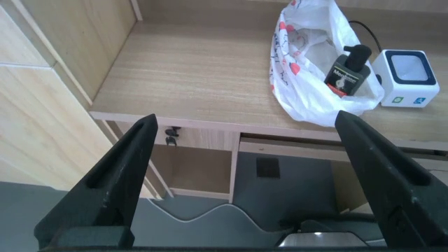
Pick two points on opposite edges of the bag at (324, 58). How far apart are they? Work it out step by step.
Physical span ≈ 21.0 cm
Edge pixels: (271, 85), (358, 41)
Apparent span = √((358 - 271)² + (85 - 41)²) = 97 px
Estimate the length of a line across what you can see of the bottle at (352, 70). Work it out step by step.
Physical span ≈ 5.8 cm
Edge pixels: (336, 60), (365, 78)
Apparent span = √((365 - 336)² + (78 - 60)²) = 34 px
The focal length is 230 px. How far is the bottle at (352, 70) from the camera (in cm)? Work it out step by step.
Depth = focal length · physical span / apparent span = 230 · 5.8 / 34 = 39.2 cm
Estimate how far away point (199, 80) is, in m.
0.52
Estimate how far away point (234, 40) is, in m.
0.60
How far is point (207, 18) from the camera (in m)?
0.65
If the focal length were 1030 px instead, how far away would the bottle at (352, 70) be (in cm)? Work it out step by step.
Depth = focal length · physical span / apparent span = 1030 · 5.8 / 34 = 175.7 cm
